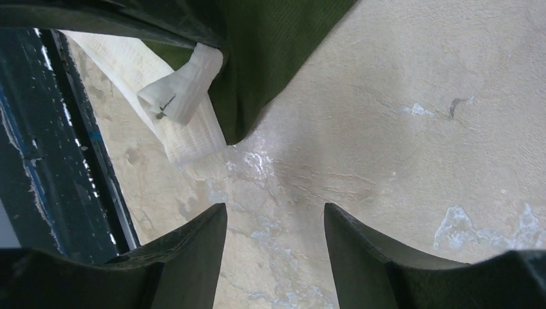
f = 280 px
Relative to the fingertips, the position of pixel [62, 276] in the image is lower.
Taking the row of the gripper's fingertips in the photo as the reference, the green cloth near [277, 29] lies above it.
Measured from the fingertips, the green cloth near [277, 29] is 4.7in away.
